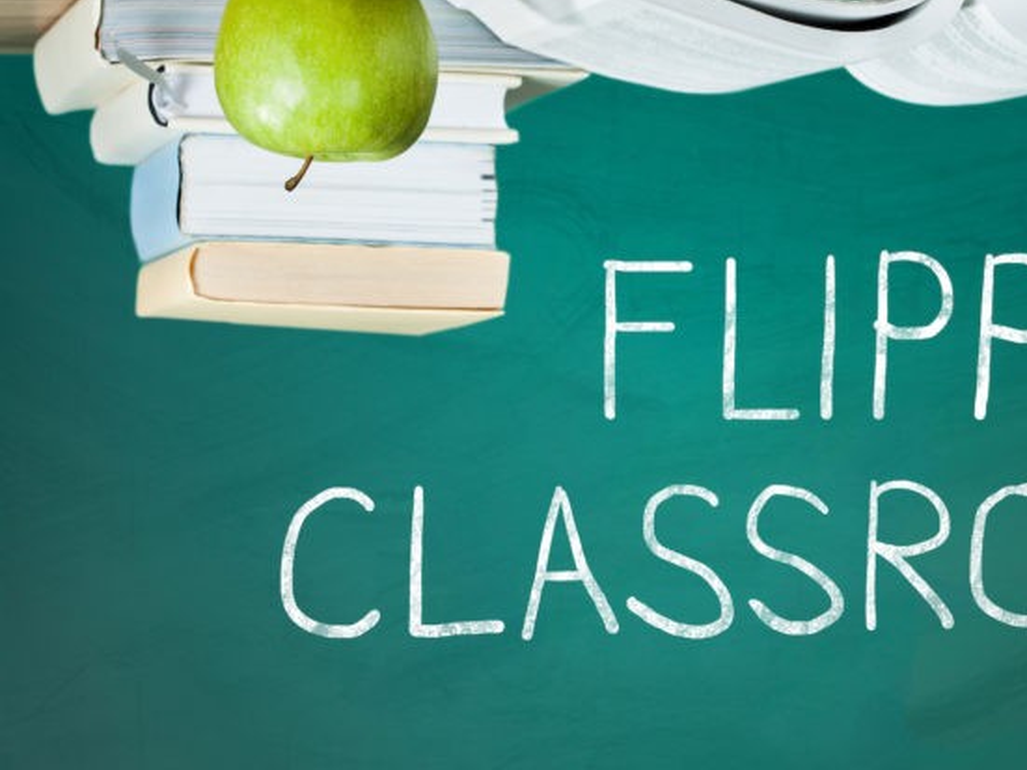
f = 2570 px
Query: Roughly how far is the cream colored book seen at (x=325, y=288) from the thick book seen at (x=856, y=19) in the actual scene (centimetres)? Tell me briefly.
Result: About 28.7 cm, straight-line.
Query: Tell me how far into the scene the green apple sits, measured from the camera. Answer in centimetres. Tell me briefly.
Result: 88.6 cm or so.
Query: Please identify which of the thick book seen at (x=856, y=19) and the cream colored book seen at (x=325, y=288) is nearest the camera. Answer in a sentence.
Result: The thick book is nearer the lens.
